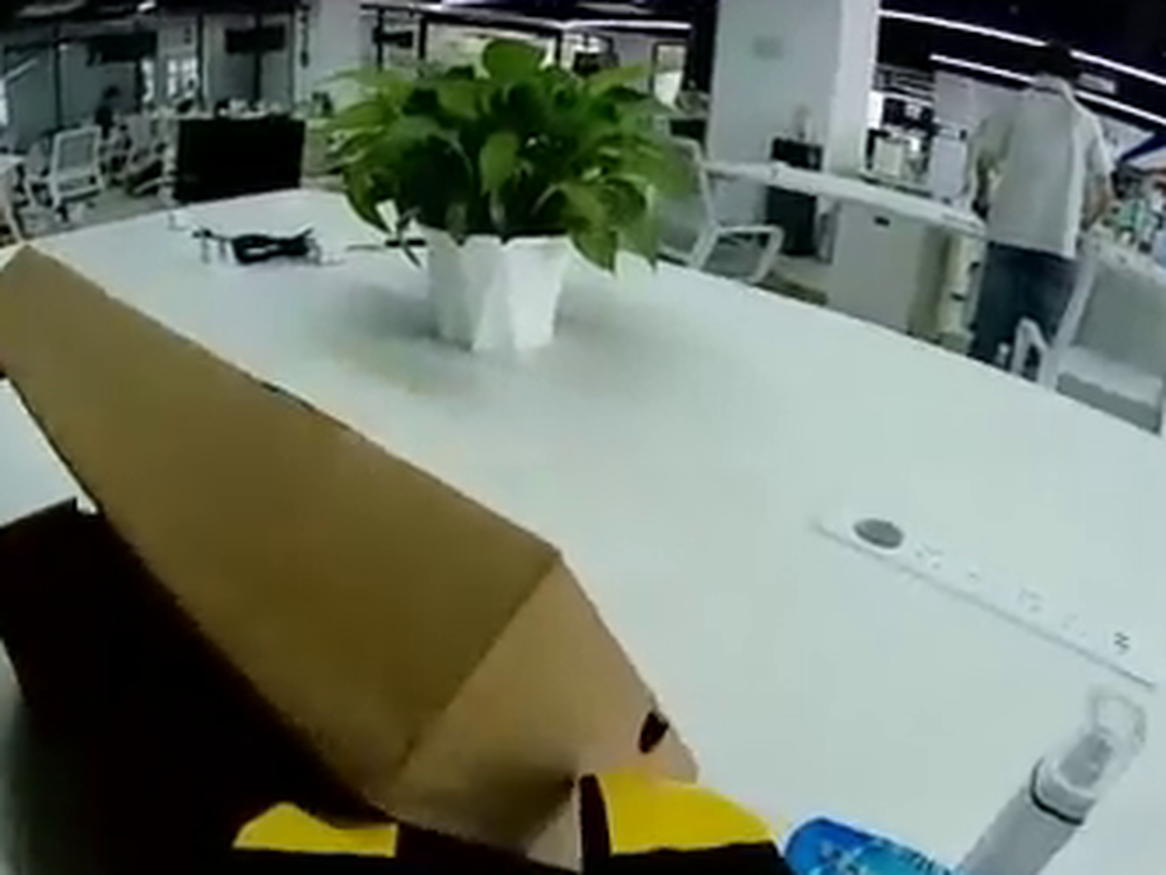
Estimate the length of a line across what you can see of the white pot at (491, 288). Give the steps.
Real size ≈ 13.4 cm
Opposite edges: (432, 290), (558, 297)
Apparent size = sqrt((558 - 432)^2 + (297 - 290)^2) = 126 px
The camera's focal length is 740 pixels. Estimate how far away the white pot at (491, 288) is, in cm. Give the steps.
Distance = focal length * real size / apparent size = 740 * 13.4 / 126 = 78.7 cm
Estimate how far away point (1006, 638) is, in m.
0.39
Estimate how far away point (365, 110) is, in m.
0.68
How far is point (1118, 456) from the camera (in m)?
0.64
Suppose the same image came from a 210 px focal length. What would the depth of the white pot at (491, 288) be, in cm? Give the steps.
Distance = focal length * real size / apparent size = 210 * 13.4 / 126 = 22.3 cm
